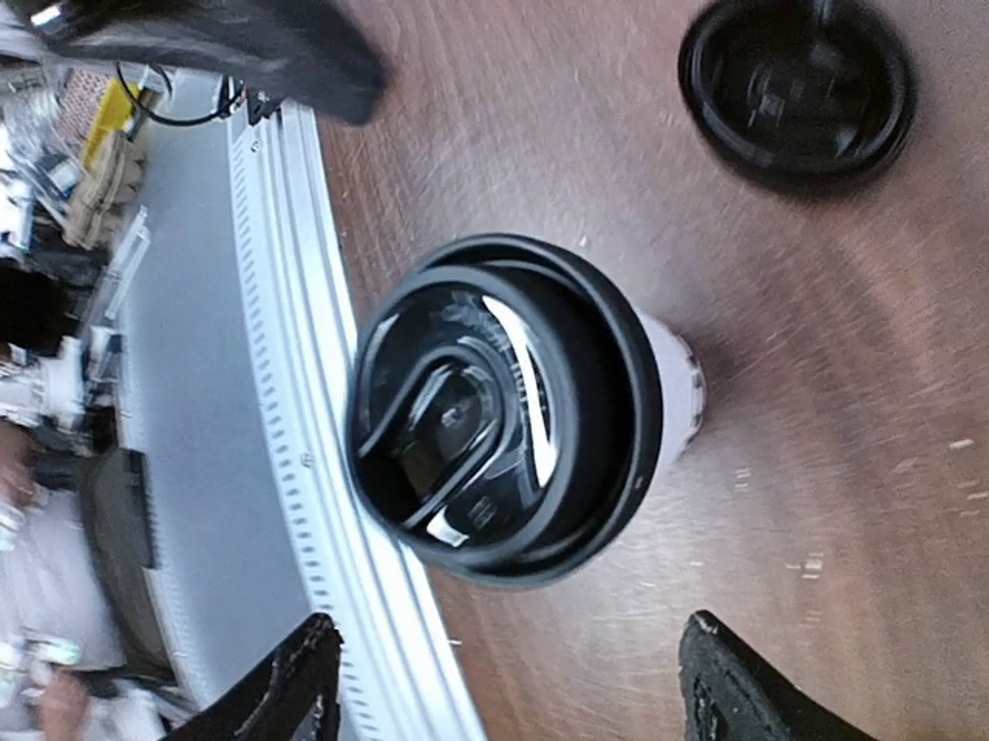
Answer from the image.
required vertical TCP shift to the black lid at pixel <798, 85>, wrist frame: up: 122 mm
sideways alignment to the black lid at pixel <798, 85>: right: 111 mm
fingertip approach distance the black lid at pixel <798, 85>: 125 mm
